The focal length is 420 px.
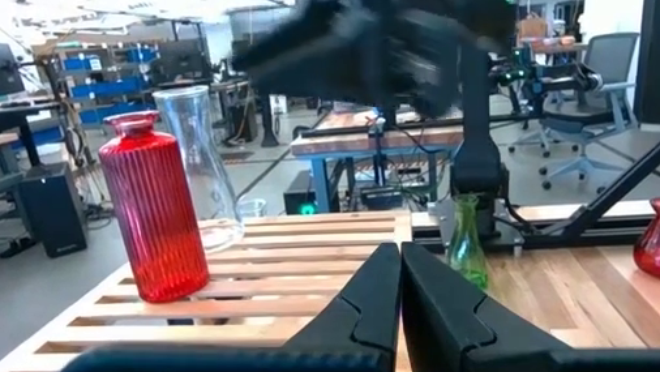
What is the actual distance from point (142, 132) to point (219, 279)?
0.124 meters

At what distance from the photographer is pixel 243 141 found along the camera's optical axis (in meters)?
5.709

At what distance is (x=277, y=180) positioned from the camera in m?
4.141

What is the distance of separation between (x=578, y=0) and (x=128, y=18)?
4986 millimetres

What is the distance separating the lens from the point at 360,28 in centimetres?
23.9

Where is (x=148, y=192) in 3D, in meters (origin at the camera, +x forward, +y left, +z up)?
(0.305, 0.126, -0.005)

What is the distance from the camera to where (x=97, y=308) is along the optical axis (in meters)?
0.319

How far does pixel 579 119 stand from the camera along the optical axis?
2988mm

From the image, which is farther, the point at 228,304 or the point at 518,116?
the point at 518,116

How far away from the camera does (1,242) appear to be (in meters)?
3.420

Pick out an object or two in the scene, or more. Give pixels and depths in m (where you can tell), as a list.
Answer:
- red ribbed vase [153, 212]: 0.309 m
- clear vase [200, 165]

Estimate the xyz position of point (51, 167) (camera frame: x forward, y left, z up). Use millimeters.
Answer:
(3257, 2036, 133)

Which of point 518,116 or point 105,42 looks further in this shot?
point 105,42

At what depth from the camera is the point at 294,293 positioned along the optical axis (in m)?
0.305

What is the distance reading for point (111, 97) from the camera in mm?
5135

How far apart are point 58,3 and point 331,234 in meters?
5.624

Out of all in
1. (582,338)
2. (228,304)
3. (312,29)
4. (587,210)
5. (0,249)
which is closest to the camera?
(312,29)

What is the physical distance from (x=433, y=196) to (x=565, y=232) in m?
2.237
